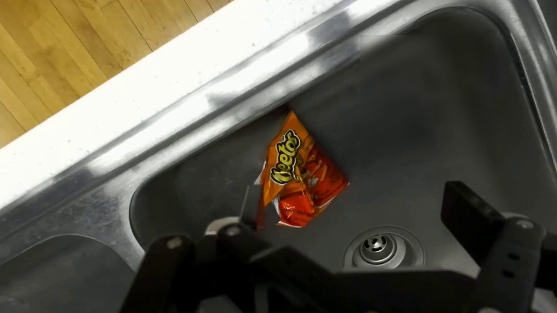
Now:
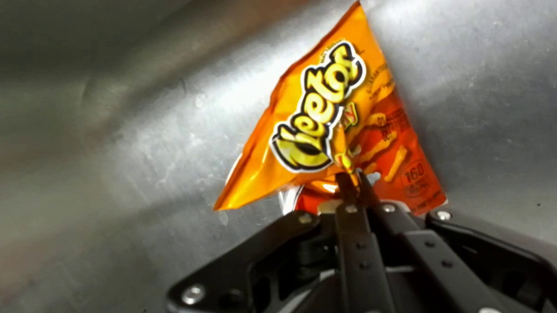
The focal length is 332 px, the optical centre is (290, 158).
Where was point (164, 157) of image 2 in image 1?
[212, 192]
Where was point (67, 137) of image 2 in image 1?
[169, 191]
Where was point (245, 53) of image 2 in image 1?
[254, 137]
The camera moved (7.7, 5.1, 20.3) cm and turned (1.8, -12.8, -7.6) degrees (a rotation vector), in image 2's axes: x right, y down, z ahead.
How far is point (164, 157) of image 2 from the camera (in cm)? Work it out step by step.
Same point in image 1: (212, 192)
Lens distortion: small
Corrected for the turn = (212, 192) rotated by (-1.8, 12.8, 7.6) degrees = (283, 196)
Parallax in x = 283 - 164 = 119 px
Pixels from centre = 283 - 290 = -7 px
Depth = (focal length * move right - pixels from centre * move ahead) / parallax = (332 * 7.7 - (-7) * 20.3) / 119 = (2556.4 - (-142.1)) / 119 = 2698.5 / 119 = 22.7 cm
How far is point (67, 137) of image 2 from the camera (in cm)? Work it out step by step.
Same point in image 1: (169, 191)
Lens distortion: small
Corrected for the turn = (169, 191) rotated by (-1.8, 12.8, 7.6) degrees = (244, 189)
Parallax in x = 244 - 67 = 177 px
Pixels from centre = 244 - 290 = -46 px
Depth = (focal length * move right - pixels from centre * move ahead) / parallax = (332 * 7.7 - (-46) * 20.3) / 177 = (2556.4 - (-933.8)) / 177 = 3490.2 / 177 = 19.7 cm
